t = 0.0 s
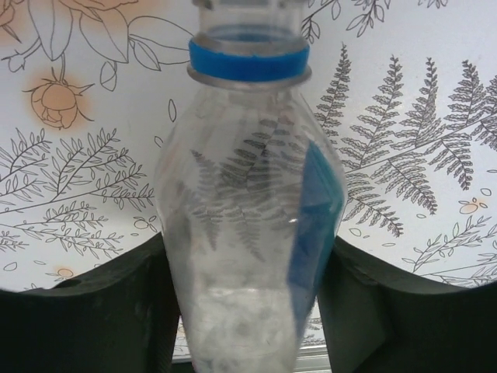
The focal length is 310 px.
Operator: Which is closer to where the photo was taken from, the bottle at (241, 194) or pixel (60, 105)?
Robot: bottle at (241, 194)
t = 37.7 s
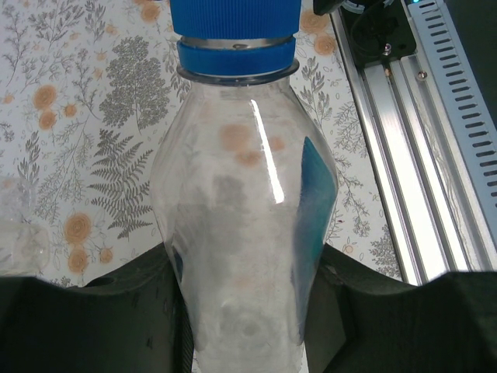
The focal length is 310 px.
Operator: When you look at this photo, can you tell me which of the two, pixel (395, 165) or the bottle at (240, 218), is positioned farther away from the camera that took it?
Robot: pixel (395, 165)
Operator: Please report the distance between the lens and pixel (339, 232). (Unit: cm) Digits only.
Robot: 32.9
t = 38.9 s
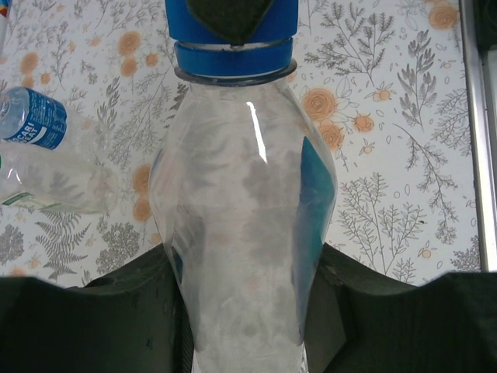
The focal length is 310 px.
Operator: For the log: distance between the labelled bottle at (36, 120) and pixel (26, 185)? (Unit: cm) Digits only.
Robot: 7.5
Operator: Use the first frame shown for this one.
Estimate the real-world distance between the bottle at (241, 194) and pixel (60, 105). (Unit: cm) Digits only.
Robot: 8.2
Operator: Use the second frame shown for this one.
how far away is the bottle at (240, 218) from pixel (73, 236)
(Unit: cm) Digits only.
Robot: 38.9
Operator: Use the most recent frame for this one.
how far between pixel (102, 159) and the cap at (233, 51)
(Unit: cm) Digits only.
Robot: 41.7
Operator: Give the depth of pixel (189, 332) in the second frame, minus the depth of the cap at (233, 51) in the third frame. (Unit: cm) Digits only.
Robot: 4.2
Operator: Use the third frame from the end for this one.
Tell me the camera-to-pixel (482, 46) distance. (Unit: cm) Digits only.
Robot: 10.1
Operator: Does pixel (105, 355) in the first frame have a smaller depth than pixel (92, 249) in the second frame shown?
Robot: yes
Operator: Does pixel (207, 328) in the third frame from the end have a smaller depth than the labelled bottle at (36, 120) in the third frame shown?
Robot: yes
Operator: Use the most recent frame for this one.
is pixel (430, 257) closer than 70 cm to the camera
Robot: yes
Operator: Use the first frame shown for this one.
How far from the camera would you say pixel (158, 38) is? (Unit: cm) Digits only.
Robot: 9.9
